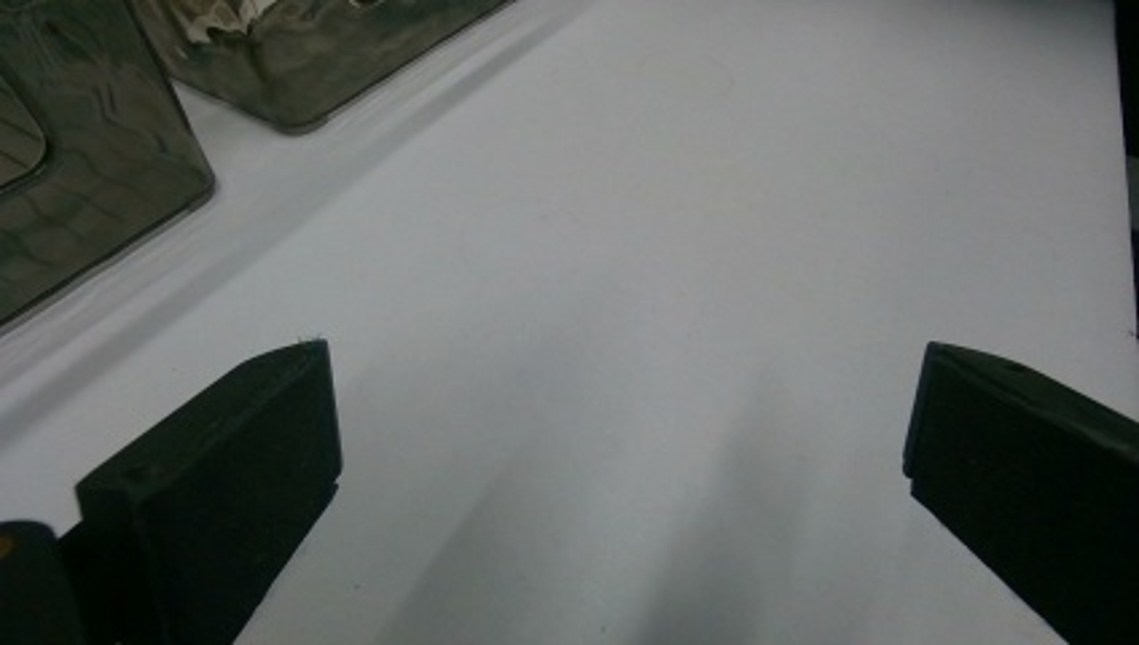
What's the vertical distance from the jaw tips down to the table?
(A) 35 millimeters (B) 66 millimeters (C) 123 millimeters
(A) 35 millimeters
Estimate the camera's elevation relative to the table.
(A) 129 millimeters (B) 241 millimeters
(A) 129 millimeters
